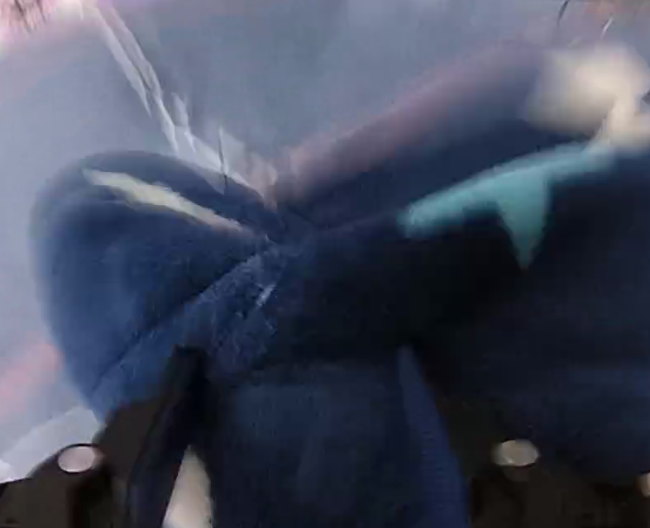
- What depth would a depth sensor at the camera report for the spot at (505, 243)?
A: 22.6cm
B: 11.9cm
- B
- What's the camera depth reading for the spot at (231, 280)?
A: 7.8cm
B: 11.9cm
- B
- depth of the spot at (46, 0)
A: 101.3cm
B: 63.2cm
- B
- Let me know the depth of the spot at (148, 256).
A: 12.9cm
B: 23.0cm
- A
